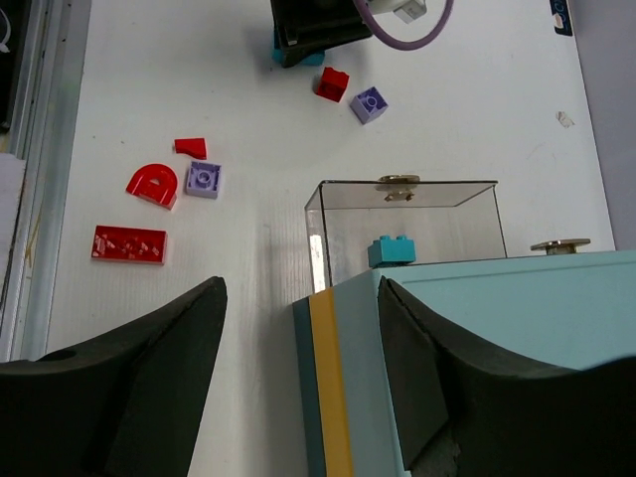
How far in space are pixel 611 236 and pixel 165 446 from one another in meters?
0.648

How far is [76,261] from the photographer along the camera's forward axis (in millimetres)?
380

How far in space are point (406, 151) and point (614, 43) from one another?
36.9 centimetres

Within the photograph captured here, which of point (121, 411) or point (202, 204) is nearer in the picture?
point (121, 411)

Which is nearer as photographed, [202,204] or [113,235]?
[113,235]

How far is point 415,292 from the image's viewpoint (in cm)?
20.4

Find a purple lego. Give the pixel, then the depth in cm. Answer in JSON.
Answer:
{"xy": [204, 179], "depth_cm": 41.9}

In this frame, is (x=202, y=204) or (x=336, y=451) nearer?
(x=336, y=451)

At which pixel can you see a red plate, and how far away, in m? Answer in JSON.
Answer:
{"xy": [130, 243], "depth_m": 0.376}

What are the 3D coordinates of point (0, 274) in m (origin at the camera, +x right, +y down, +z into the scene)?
(-0.295, 0.028, 0.357)

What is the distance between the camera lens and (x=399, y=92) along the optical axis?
1.696ft

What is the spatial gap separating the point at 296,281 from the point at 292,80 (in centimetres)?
25.0

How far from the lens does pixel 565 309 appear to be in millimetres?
226

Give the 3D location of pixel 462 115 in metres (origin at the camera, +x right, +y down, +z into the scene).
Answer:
(0.199, -0.177, 0.533)

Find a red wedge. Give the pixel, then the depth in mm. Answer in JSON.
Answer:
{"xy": [191, 148], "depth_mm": 419}

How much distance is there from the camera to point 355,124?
49.0cm

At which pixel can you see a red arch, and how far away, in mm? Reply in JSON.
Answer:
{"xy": [152, 183], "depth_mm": 401}

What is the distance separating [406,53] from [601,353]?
452 mm

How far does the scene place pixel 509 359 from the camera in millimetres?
77

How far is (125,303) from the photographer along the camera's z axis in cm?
38.3

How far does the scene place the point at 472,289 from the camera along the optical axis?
214mm
